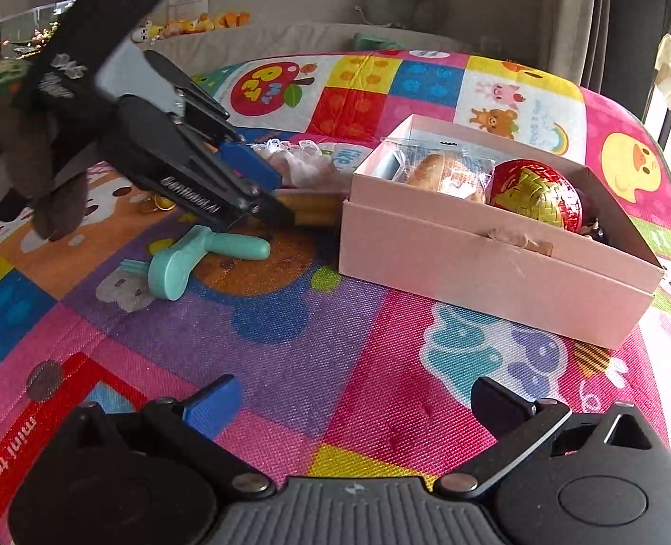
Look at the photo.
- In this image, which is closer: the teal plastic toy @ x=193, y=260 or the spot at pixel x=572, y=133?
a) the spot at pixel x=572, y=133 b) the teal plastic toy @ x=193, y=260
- b
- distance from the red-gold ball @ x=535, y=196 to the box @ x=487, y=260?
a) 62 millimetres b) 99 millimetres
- a
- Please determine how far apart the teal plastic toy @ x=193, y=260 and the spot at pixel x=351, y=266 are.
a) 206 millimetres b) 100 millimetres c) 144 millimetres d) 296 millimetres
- b
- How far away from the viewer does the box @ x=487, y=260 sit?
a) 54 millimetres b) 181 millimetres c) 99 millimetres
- b
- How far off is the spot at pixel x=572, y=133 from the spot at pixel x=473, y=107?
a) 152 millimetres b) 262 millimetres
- a
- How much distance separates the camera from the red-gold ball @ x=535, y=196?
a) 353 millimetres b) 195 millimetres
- b
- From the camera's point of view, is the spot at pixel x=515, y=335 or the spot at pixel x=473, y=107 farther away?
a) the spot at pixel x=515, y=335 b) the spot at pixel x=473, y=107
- b
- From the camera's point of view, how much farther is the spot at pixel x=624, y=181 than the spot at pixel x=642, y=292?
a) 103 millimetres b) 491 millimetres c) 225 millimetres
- c
